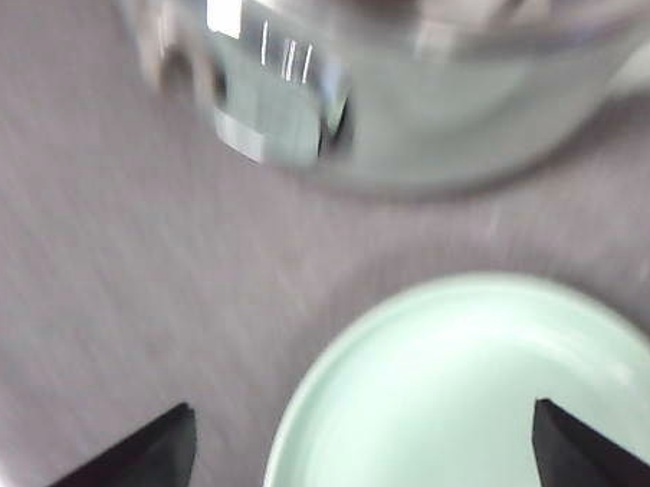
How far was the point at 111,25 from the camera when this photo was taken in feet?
1.102

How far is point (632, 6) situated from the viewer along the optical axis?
0.639 ft

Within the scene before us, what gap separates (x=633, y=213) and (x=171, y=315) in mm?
235

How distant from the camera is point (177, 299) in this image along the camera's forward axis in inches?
12.06

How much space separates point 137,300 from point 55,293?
3.6 centimetres

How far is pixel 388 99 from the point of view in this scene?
214 mm

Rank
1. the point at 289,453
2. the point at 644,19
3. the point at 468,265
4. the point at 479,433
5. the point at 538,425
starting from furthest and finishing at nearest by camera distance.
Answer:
the point at 468,265, the point at 479,433, the point at 289,453, the point at 644,19, the point at 538,425

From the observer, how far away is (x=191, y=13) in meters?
0.211

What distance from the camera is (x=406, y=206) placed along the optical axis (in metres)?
0.321

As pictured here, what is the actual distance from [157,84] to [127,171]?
0.093 metres

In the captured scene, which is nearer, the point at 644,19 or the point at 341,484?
the point at 644,19

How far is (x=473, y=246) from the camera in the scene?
0.319m

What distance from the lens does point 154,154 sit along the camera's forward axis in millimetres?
321

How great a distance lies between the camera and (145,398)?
296 millimetres

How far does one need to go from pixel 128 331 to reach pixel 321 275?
92 mm

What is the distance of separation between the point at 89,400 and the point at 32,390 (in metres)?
0.025

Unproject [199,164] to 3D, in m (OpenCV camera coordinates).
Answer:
(-0.061, -0.038, 0.321)

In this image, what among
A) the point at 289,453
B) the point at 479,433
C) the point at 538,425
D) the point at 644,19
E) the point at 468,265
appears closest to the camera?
the point at 538,425

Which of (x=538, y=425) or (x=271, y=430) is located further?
(x=271, y=430)

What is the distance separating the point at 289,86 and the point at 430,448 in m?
0.174

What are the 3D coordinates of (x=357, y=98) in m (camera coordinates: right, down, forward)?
(0.011, -0.048, 0.216)

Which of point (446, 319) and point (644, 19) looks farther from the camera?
point (446, 319)

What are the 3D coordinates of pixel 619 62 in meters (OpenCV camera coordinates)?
(0.099, -0.061, 0.216)
